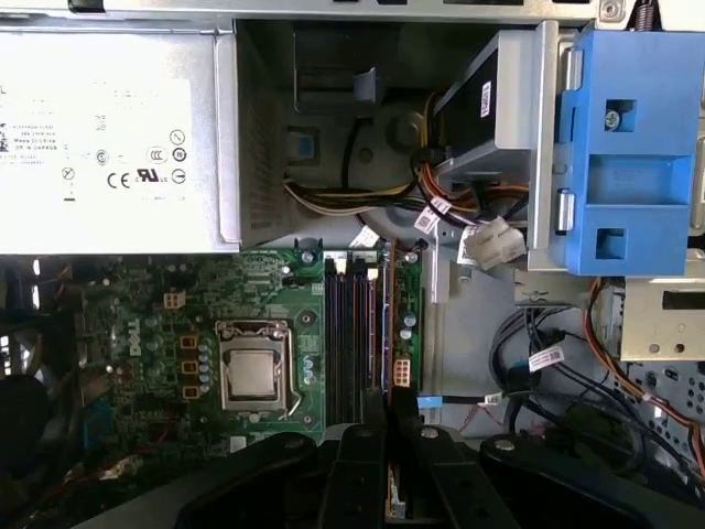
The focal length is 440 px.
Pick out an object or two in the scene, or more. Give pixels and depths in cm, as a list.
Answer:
- blue drive bracket (628, 154): 14.8 cm
- processor socket (255, 369): 30.6 cm
- ram (386, 320): 30.2 cm

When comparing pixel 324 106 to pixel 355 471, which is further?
pixel 324 106

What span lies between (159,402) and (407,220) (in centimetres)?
22.1

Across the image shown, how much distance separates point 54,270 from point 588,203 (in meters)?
0.291

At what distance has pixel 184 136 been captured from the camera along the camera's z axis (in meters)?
0.153

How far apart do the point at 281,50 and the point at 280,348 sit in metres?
0.194

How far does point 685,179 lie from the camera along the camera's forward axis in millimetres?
150

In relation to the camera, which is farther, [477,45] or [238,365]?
[238,365]

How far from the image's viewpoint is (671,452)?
26.4 cm

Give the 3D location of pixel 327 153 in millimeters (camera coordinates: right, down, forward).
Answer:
(-18, -80, 303)

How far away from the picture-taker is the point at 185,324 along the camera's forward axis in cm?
30.6

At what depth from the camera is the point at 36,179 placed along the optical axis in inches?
6.03

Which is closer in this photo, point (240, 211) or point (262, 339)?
point (240, 211)

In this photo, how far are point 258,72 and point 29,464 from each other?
225mm

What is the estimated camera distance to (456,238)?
0.308 meters

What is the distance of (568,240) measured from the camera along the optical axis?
157 millimetres

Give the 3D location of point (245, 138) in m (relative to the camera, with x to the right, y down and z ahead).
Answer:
(-0.041, -0.049, 0.163)

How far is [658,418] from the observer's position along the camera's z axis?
0.927ft
